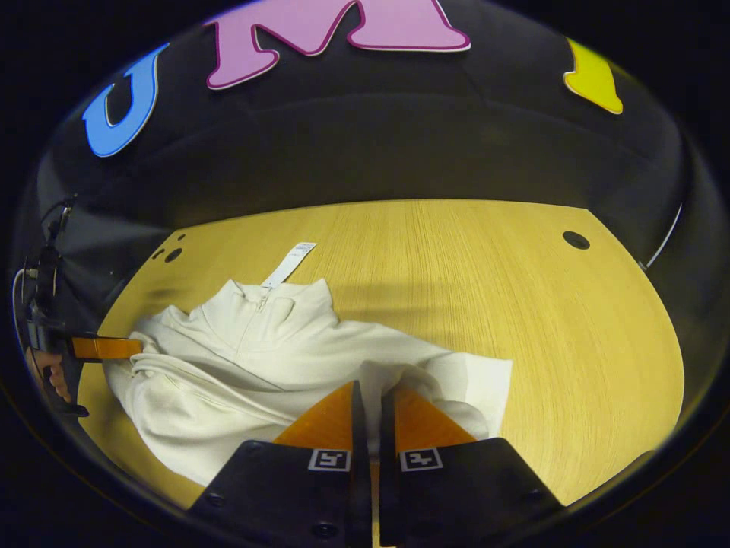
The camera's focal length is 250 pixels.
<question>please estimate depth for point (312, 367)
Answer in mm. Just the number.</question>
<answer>221</answer>
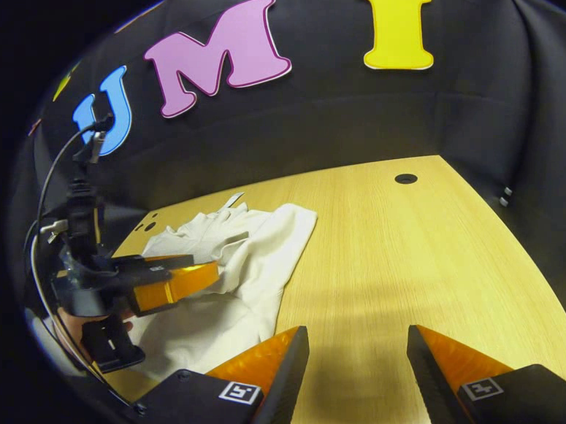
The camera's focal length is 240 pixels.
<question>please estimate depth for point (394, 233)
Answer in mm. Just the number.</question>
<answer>363</answer>
